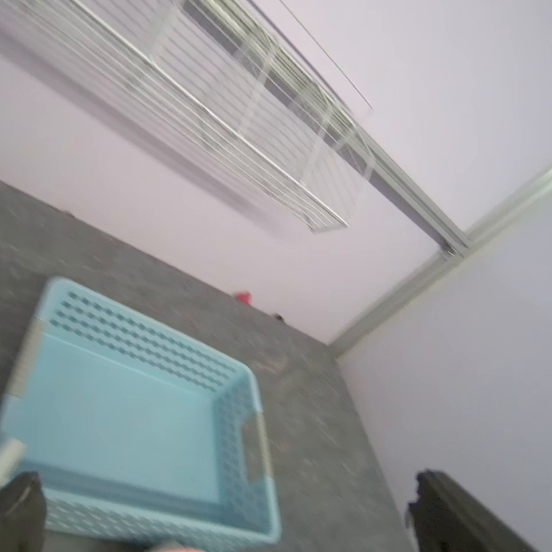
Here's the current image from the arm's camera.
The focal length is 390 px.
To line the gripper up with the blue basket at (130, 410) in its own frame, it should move 4.5 inches left and 10.5 inches down.
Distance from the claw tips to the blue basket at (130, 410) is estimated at 16.2 inches.
